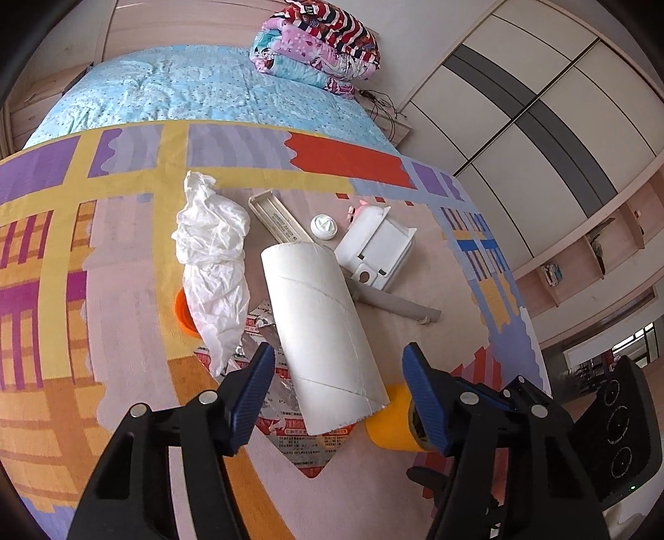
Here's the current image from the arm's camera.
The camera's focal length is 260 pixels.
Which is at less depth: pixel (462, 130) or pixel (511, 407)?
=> pixel (511, 407)
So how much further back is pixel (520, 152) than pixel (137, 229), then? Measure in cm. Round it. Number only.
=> 109
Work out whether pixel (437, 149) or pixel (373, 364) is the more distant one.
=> pixel (437, 149)
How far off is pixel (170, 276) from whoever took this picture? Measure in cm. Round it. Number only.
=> 12
